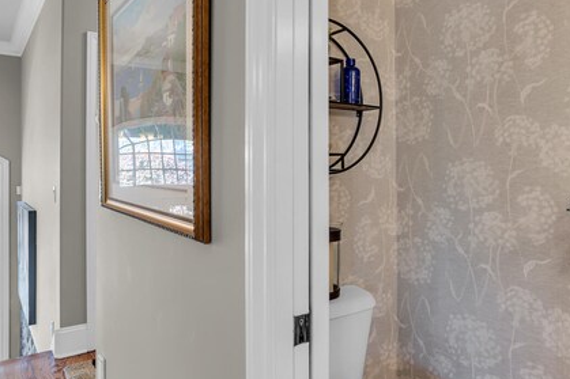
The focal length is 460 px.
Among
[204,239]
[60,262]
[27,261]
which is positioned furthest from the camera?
[27,261]

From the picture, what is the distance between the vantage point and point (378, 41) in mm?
2012

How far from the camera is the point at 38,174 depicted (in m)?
3.73

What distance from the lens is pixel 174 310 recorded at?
125cm

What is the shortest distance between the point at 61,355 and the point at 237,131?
8.79 feet

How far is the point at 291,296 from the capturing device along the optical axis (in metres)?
0.87

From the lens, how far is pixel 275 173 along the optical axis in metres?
0.84

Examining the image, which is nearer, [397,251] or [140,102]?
[140,102]

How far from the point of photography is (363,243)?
2.00 metres

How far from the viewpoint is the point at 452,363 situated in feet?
6.10

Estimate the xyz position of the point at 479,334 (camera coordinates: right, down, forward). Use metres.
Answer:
(0.76, 0.57, 1.75)

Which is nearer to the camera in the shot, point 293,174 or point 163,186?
point 293,174

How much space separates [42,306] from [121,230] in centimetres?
235

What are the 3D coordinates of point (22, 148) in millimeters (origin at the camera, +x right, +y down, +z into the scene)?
(-2559, -415, 4824)

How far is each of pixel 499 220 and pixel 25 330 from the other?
4418 mm

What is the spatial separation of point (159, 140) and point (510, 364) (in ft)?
4.77

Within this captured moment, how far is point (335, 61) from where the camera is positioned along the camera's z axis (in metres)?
1.81

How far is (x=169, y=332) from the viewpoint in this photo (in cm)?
129

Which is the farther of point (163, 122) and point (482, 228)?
point (482, 228)

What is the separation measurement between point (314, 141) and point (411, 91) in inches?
49.4

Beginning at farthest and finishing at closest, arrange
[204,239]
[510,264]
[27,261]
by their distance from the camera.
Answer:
[27,261], [510,264], [204,239]

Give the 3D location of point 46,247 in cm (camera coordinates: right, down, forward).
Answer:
(-162, 39, 339)

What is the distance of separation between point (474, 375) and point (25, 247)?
3.52 m
